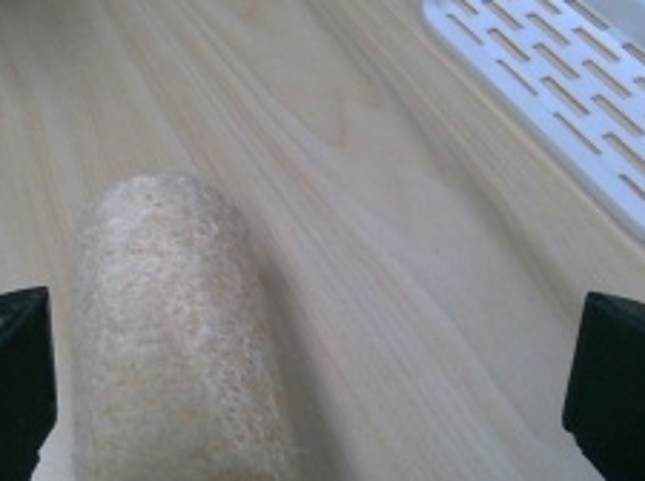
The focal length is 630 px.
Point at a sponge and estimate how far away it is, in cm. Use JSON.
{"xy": [184, 462], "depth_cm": 11.5}
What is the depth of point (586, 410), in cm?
8.9
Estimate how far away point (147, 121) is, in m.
0.232
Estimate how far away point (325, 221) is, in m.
0.201
